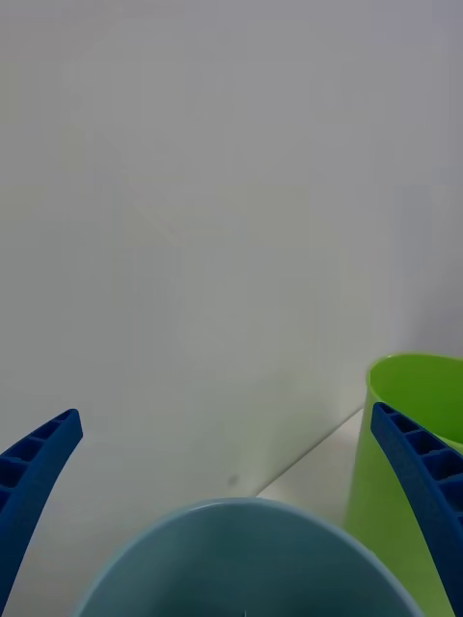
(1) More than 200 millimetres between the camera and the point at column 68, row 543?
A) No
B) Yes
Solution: B
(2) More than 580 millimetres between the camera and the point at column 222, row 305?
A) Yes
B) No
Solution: B
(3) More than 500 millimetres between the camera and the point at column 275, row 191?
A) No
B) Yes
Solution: A
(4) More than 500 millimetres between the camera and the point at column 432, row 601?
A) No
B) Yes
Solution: A
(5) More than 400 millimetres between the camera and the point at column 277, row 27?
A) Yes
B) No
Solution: B
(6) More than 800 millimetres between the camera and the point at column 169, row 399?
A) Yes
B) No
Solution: B
